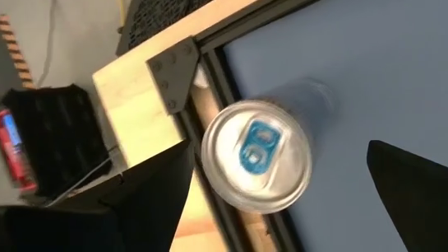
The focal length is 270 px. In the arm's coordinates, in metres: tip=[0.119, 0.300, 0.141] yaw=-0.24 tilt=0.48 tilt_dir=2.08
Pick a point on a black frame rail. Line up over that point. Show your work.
Black frame rail: pixel (173, 65)
Where the gripper would land: (289, 147)
Offset right in the image ≈ -0.143 m
Offset up in the image ≈ 0.061 m
Image right, in the arm's axes = (cos(yaw), sin(yaw)) = (cos(-0.24), sin(-0.24)) = (0.971, -0.238)
Image up, in the arm's axes = (-sin(yaw), cos(yaw)) = (0.238, 0.971)
Move = offset right * image right + offset up * image up = -0.143 * (0.971, -0.238) + 0.061 * (0.238, 0.971) = (-0.124, 0.093) m
Goal = tip + move = (0.119, 0.300) + (-0.124, 0.093) = (-0.005, 0.393) m
Length of the move = sqrt((-0.124)^2 + 0.093^2) = 0.155 m
Lined up already (within 0.02 m)? 0.155 >= 0.02, so no
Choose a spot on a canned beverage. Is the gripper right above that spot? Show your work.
Canned beverage: pixel (262, 133)
Where the gripper would land: (289, 147)
Offset right in the image ≈ -0.013 m
Offset up in the image ≈ 0.006 m
Image right, in the arm's axes = (cos(yaw), sin(yaw)) = (cos(-0.24), sin(-0.24)) = (0.971, -0.238)
Image up, in the arm's axes = (-sin(yaw), cos(yaw)) = (0.238, 0.971)
Move = offset right * image right + offset up * image up = -0.013 * (0.971, -0.238) + 0.006 * (0.238, 0.971) = (-0.011, 0.009) m
Goal = tip + move = (0.119, 0.300) + (-0.011, 0.009) = (0.108, 0.309) m
Length of the move = sqrt((-0.011)^2 + 0.009^2) = 0.014 m
Lined up (within 0.02 m)? 0.014 < 0.02, so yes
